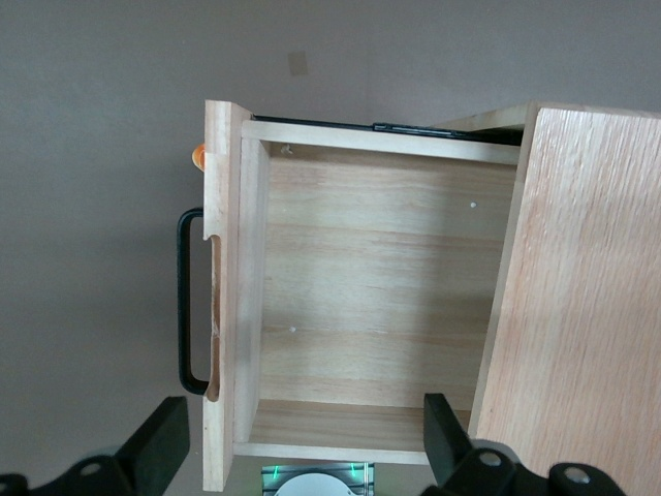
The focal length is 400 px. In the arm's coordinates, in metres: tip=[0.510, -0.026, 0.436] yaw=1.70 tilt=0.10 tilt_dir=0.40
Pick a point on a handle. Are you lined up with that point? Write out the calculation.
Handle: at (196, 386)
Spot straight below the gripper: (312, 247)
Error right in the picture: about -0.104 m
Error up in the picture: about -0.111 m
Picture right, in the arm's axes = (cos(yaw), sin(yaw)) = (cos(1.70), sin(1.70)) = (-0.129, 0.992)
Picture up, in the arm's axes = (-sin(yaw), cos(yaw)) = (-0.992, -0.129)
Move = error right * picture right + error up * picture up = -0.104 * (-0.129, 0.992) + (-0.111) * (-0.992, -0.129) = (0.124, -0.089) m
New position = tip + move = (0.510, -0.026) + (0.124, -0.089) = (0.634, -0.115) m
Distance to move = sqrt(0.124^2 + (-0.089)^2) = 0.153 m
Lined up (within 0.02 m)? 0.153 >= 0.02, so no
